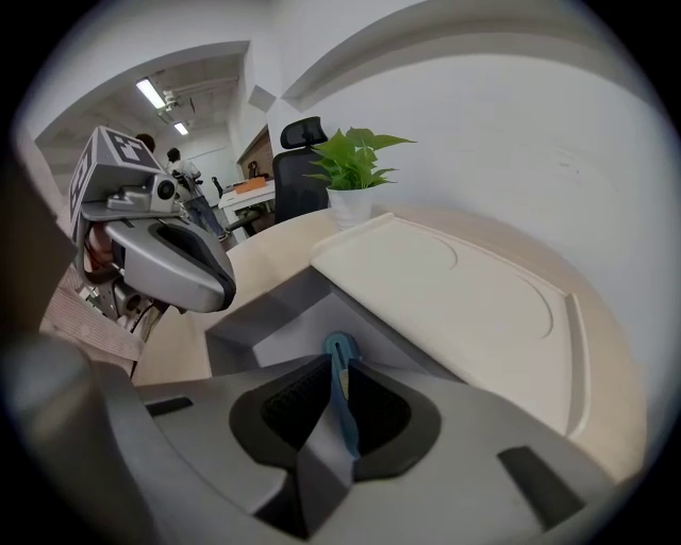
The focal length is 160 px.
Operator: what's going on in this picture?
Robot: a grey gripper is holding a slim blue object over an open grey box on a round table, with a cream tray, a potted plant and a second gripper nearby.
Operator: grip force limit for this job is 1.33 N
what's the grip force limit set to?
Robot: the grip force limit is 1.33 N.
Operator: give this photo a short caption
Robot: gripper holding a blue tool over a grey bin
Operator: What's the distance from my viewpoint to the spot seen at column 342, row 348? (Unit: inches) Answer in JSON.
Robot: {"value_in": 5.3}
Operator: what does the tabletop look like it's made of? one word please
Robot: wood
Operator: What distance is the open box seen at column 265, row 319 from the camera at? (Unit: inches) Answer in JSON.
Robot: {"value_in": 6.0}
